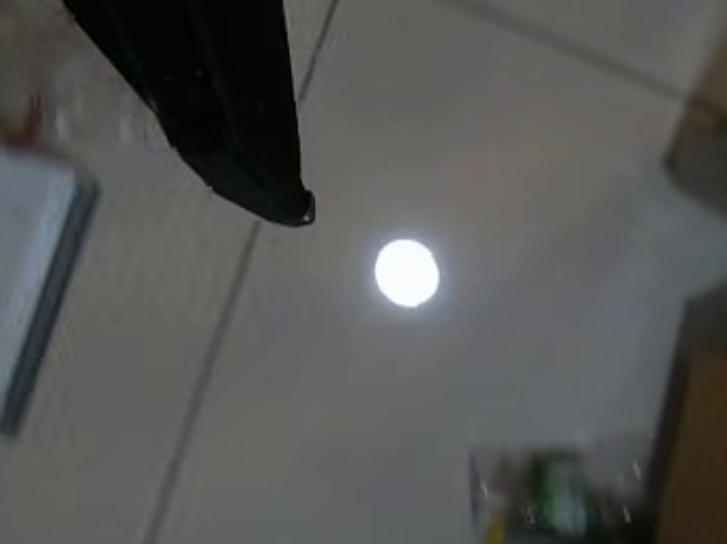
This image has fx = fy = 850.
- farthest of the surface at (228, 78) and the surface at (365, 95): The surface at (365, 95).
- the surface at (279, 41) depth estimate: 103 millimeters.
- Euclidean the surface at (646, 442)–the surface at (114, 290): 460 millimeters.
- the surface at (114, 290) distance from lens: 705 millimeters.
- depth of the surface at (610, 502): 732 millimeters.
- the surface at (646, 442) range from camera: 715 millimeters.
- camera-to-surface at (687, 138) distance: 678 millimeters.
